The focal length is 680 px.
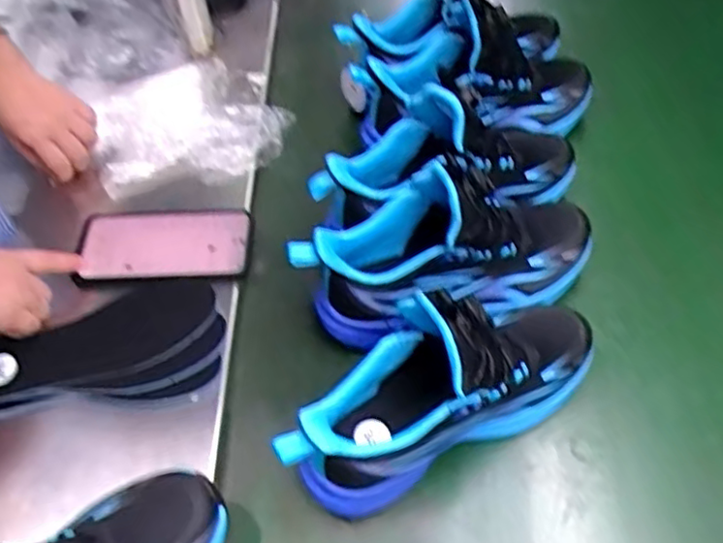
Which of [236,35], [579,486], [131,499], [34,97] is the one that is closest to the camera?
[131,499]

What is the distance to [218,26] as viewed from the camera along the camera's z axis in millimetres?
810

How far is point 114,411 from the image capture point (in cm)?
55.0

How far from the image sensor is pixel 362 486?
483 millimetres

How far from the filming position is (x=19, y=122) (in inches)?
28.08

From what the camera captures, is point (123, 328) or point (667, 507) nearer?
point (667, 507)

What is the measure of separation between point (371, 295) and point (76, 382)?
0.829 feet

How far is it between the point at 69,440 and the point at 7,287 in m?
0.133

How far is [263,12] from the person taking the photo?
822 millimetres

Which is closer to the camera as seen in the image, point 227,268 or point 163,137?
point 227,268

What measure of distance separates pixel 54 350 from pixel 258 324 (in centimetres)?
17.2

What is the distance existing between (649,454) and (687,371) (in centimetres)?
9.0

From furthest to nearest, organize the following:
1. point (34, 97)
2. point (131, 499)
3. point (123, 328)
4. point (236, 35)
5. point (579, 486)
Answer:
point (236, 35) → point (34, 97) → point (123, 328) → point (579, 486) → point (131, 499)

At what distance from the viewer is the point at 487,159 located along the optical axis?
23.49 inches

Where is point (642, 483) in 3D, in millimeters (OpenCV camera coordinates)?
(212, 160, 511)

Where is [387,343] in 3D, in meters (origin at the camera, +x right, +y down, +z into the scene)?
(0.018, 0.052, 0.483)

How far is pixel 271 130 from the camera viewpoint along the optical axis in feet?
2.369

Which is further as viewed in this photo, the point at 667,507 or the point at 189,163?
the point at 189,163

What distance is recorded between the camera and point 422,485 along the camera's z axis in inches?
20.71

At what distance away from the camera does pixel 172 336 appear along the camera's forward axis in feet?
1.903

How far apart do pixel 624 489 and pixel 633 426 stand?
0.052m

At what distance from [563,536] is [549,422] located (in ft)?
0.289

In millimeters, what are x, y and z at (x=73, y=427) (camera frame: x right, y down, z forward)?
(-234, 126, 546)
